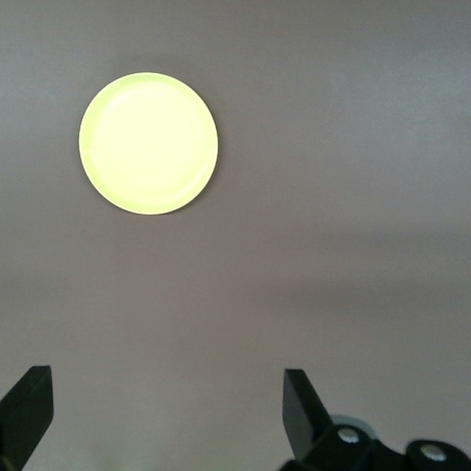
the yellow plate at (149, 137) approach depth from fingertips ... 394 millimetres
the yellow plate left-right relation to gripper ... left
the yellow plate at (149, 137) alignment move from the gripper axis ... left 52 millimetres / up 149 millimetres
